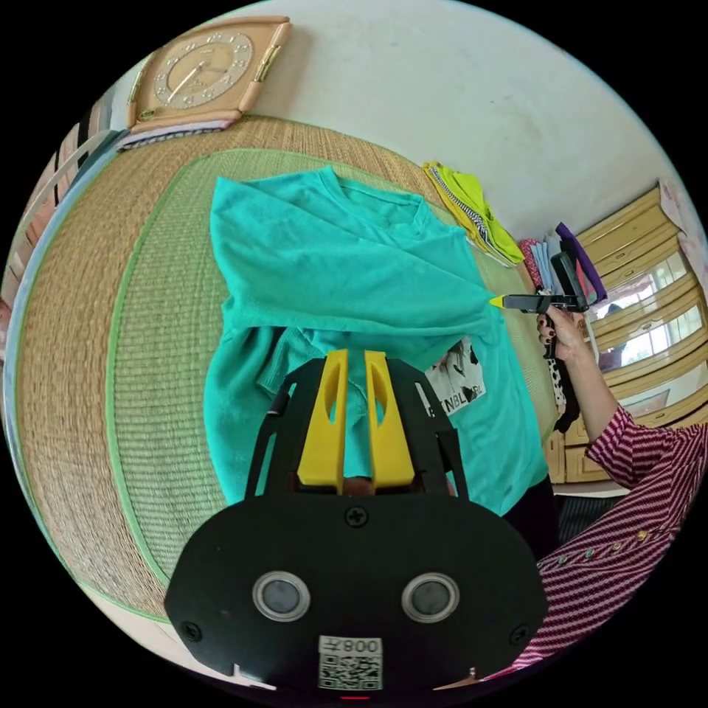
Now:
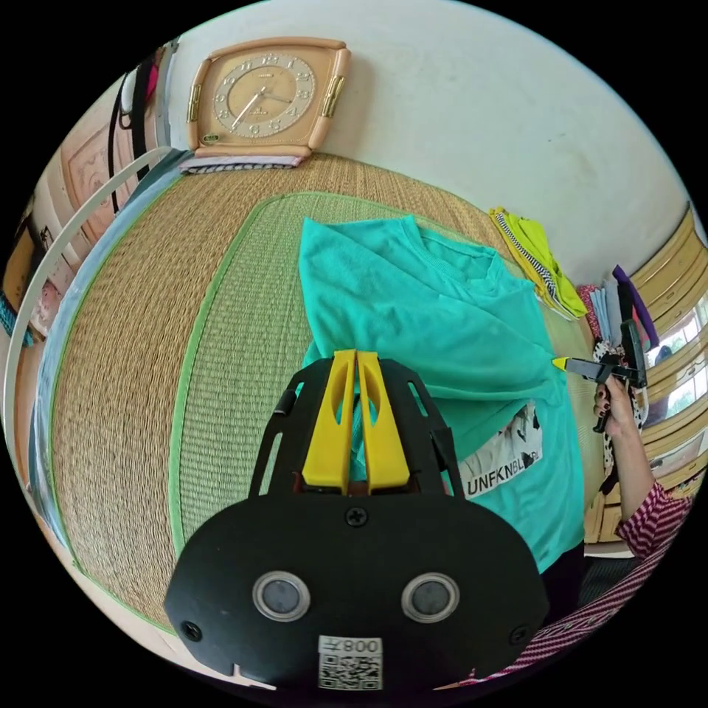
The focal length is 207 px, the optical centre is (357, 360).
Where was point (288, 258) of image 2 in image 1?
[208, 208]
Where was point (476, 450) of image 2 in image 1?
hidden
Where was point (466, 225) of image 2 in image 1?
[395, 175]
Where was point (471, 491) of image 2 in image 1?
hidden
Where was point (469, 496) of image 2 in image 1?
hidden
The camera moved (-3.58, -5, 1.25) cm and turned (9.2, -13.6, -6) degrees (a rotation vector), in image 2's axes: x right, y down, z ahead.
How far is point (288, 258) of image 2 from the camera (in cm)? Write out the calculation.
Same point in image 1: (208, 208)
Lens distortion: too large to triangulate
Depth ≈ 24.7 cm
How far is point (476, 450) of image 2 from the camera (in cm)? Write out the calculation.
Same point in image 1: hidden, so can't triangulate
Depth ≈ 22.3 cm
